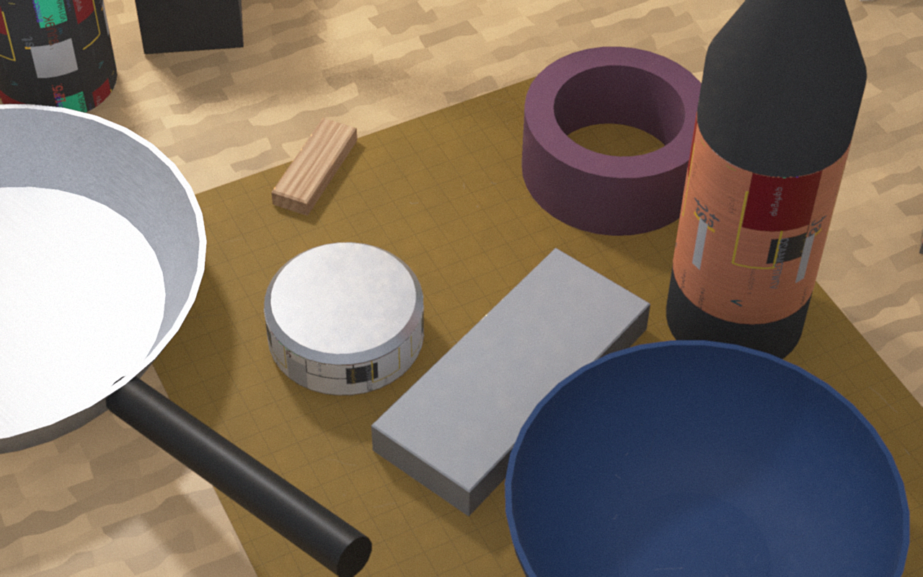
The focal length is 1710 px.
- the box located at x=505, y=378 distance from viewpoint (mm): 890
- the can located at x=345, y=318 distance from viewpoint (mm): 900
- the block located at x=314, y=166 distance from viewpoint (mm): 1003
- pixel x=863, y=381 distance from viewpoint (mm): 921
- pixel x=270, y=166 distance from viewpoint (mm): 1022
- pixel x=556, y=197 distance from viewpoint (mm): 983
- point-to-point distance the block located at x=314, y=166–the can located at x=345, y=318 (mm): 137
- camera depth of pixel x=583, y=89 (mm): 1019
